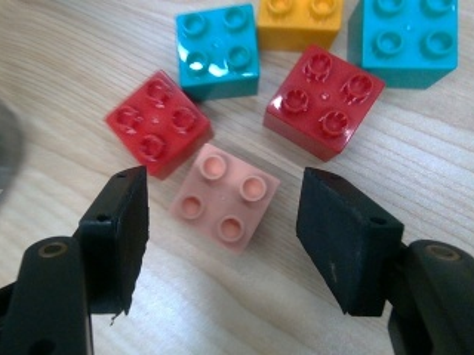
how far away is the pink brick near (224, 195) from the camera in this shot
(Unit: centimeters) 12 cm.
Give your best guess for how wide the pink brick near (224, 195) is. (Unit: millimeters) 31 mm.
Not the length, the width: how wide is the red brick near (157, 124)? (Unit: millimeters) 31 mm.
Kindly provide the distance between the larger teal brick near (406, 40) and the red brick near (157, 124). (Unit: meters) 0.10 m.
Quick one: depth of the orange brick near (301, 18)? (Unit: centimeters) 12 cm.
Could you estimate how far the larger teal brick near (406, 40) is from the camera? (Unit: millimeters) 117 mm.
